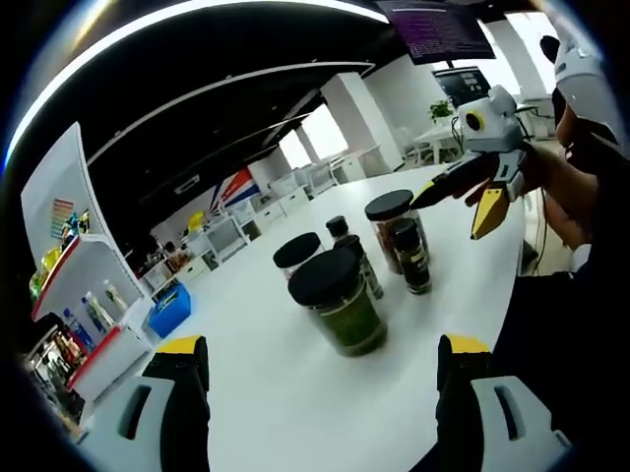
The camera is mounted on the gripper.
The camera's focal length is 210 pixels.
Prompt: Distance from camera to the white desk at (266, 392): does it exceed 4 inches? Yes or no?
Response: Yes.

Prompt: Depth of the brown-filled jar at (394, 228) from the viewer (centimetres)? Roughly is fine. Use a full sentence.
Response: The distance from the camera to the brown-filled jar at (394, 228) is 26 centimetres.

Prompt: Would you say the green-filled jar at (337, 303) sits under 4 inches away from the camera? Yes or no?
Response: No.

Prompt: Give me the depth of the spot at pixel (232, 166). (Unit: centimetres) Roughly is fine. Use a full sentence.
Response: The spot at pixel (232, 166) lies at roughly 604 centimetres from the camera.

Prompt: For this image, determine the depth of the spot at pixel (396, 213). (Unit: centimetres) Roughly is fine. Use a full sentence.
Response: The camera is separated from the spot at pixel (396, 213) by 29 centimetres.

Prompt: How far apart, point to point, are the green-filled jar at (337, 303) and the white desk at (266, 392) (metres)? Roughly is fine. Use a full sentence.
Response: Taking depth into account, the green-filled jar at (337, 303) and the white desk at (266, 392) are 0.19 metres apart.

